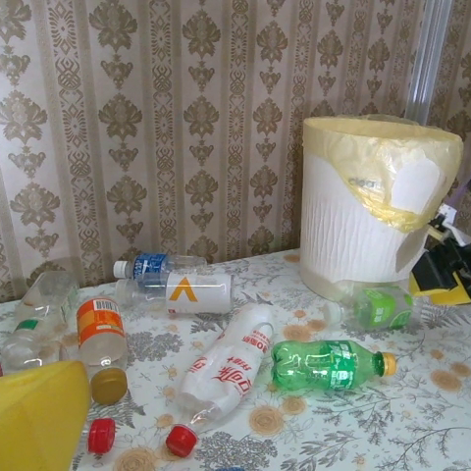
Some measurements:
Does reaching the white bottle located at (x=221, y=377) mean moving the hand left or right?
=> Left.
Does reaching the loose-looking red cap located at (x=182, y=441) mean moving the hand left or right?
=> Left.
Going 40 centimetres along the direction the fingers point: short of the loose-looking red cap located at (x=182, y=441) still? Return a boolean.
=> False
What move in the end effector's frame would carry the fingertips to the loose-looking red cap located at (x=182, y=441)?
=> Left by 3.7 inches / down by 11.2 inches / forward by 7.4 inches.
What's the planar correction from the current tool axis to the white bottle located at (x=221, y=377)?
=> Left by 2.5 inches / down by 10.9 inches.
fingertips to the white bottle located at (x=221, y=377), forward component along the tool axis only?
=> 10.5 inches.
